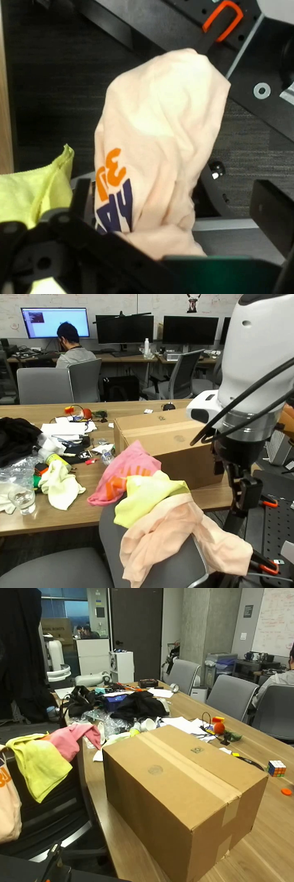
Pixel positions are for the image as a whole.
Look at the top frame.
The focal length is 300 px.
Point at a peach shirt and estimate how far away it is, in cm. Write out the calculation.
Position in the image: (155, 122)
Endpoints: (94, 142), (208, 159)
Span in the image = sqrt((208 - 94)^2 + (159 - 142)^2) = 115 px
Physical span ≈ 12.7 cm
Distance = focal length * physical span / span in the image = 300 * 12.7 / 115 = 33.1 cm
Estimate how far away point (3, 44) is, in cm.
59.8
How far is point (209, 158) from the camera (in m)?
1.377
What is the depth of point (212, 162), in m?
1.371
